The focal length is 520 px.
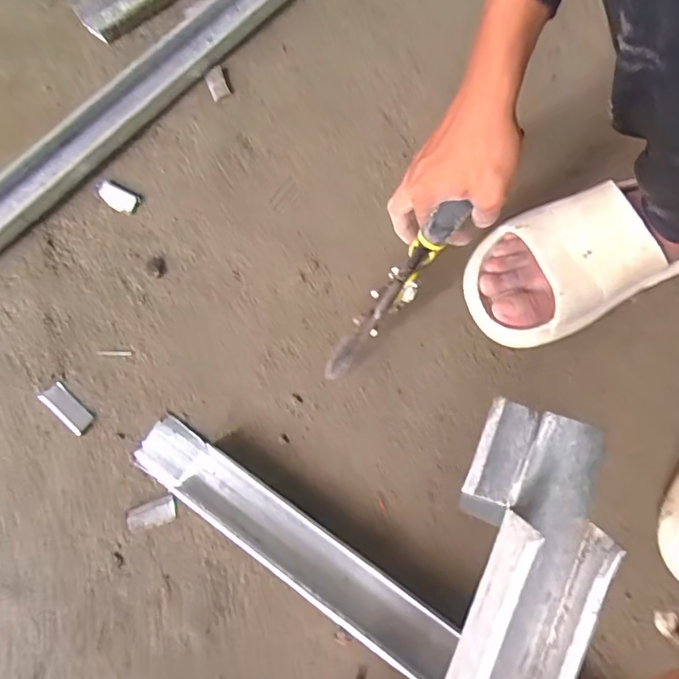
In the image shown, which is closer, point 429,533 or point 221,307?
point 429,533

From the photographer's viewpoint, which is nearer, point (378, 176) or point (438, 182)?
point (438, 182)

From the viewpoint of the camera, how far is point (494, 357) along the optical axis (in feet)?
1.563

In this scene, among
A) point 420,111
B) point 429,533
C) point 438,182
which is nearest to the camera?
point 438,182

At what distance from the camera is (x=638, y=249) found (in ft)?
1.360

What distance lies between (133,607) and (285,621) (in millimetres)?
121

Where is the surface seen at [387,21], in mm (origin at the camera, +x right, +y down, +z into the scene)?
(55, -365, 600)

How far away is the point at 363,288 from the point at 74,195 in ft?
0.986

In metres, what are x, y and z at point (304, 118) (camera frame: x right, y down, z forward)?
(-0.036, -0.233, 0.550)

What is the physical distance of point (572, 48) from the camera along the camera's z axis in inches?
23.17

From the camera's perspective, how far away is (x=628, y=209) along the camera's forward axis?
0.422 metres

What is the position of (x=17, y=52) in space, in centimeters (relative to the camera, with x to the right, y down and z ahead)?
(-36.6, -32.6, 59.4)

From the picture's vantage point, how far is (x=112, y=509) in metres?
0.434

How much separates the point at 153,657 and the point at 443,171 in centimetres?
42.8

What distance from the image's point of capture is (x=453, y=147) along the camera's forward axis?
0.369 meters

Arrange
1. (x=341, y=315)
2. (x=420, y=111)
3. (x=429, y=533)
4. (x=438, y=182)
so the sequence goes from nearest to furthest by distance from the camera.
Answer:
1. (x=438, y=182)
2. (x=429, y=533)
3. (x=341, y=315)
4. (x=420, y=111)

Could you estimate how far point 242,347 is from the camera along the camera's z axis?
48.2 cm

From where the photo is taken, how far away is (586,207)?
44.4cm

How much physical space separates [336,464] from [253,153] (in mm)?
323

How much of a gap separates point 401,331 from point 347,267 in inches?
3.19

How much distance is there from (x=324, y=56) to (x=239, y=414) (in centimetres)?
39.9

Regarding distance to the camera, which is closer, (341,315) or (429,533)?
(429,533)

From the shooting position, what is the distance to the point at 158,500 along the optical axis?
0.434 m
